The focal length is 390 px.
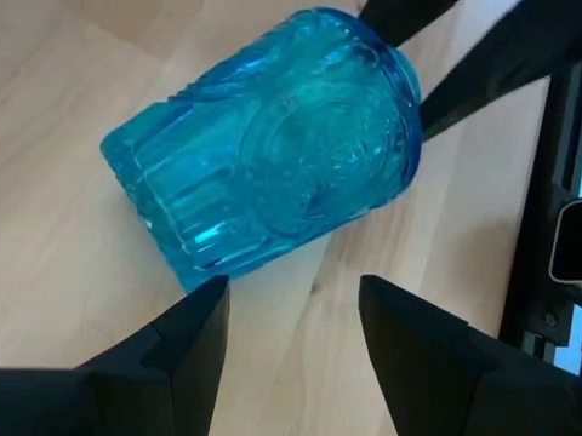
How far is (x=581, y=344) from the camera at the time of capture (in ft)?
0.57

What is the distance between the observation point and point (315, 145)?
11.0cm

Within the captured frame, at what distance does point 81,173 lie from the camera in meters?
0.14

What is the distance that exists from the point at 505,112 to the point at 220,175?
0.617ft

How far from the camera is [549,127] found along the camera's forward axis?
23.7 cm

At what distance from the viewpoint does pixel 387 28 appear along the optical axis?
0.14 meters

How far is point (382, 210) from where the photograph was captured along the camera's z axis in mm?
181

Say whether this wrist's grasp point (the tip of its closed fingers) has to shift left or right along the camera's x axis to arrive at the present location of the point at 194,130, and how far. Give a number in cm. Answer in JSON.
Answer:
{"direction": "left", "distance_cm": 2.7}

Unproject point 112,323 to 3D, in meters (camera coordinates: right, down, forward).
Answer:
(-0.061, 0.036, 0.129)

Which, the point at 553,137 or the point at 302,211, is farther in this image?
the point at 553,137

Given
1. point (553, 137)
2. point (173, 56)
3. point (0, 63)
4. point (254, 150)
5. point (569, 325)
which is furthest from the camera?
point (553, 137)

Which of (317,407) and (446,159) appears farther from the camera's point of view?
(446,159)

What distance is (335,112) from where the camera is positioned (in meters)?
0.11

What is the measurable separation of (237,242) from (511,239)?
0.520 feet

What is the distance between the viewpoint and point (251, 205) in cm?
11.1

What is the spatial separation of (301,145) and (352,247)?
0.07 metres

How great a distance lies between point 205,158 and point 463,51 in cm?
18.5

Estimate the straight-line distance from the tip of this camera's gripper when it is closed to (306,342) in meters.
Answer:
0.05

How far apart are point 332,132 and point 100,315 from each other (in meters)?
0.10

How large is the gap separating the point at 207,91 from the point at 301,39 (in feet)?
0.10

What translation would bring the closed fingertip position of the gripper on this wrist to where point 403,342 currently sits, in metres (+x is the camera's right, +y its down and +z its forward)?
(0.022, 0.005, -0.028)

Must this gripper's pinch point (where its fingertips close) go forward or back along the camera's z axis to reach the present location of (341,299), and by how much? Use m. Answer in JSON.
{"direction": "forward", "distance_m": 0.053}

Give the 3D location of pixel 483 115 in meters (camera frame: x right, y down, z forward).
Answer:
(0.103, -0.055, 0.221)

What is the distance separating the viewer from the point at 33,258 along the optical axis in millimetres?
124

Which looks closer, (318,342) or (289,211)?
(289,211)

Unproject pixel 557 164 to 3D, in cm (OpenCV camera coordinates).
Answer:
(14.4, -2.9, 22.6)

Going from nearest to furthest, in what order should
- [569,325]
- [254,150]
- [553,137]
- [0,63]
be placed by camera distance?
[254,150], [0,63], [569,325], [553,137]
